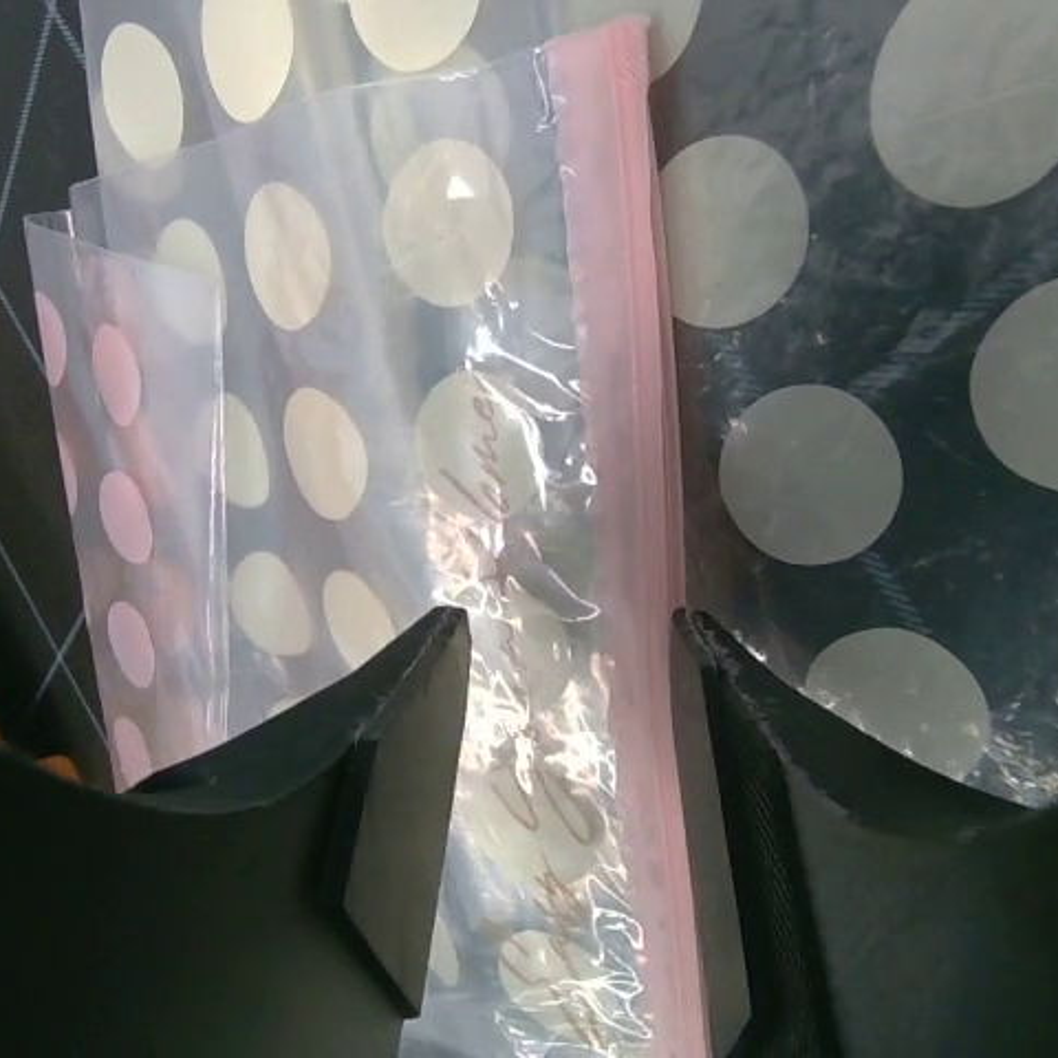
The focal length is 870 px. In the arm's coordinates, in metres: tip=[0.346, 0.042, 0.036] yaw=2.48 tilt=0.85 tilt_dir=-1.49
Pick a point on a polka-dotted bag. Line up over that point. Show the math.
Polka-dotted bag: pixel (435, 428)
Where the gripper would land: (621, 604)
Offset right in the picture ≈ -0.044 m
Offset up in the picture ≈ 0.029 m
Picture right, in the arm's axes = (cos(yaw), sin(yaw)) = (cos(2.48), sin(2.48)) = (-0.789, 0.614)
Picture up, in the arm's axes = (-sin(yaw), cos(yaw)) = (-0.614, -0.789)
Move = offset right · picture right + offset up · picture up = -0.044 · (-0.789, 0.614) + 0.029 · (-0.614, -0.789) = (0.017, -0.050) m
Goal = tip + move = (0.346, 0.042) + (0.017, -0.050) = (0.363, -0.008) m
Length of the move = √(0.017² + (-0.050)²) = 0.053 m
Lined up already (within 0.02 m)? 0.053 ≥ 0.02, so no
